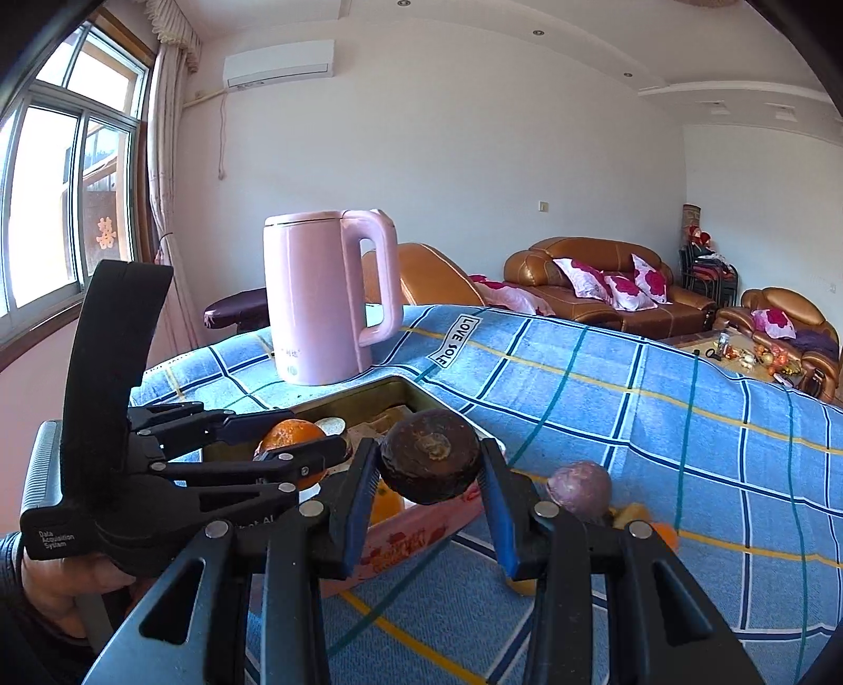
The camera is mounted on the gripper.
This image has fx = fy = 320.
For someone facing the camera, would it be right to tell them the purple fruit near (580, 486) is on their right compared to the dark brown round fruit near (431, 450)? No
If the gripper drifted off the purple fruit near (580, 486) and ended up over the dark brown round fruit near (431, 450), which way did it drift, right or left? Left
